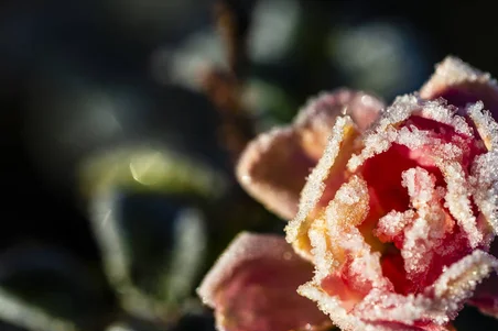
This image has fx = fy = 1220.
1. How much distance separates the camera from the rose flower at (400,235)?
Roughly 0.135 m
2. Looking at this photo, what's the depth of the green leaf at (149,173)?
Roughly 0.203 m
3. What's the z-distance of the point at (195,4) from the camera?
Roughly 0.275 m
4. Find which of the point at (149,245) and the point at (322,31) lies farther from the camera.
The point at (322,31)
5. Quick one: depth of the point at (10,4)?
Roughly 0.275 m
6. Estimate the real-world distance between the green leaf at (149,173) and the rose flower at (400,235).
Roughly 0.078 m
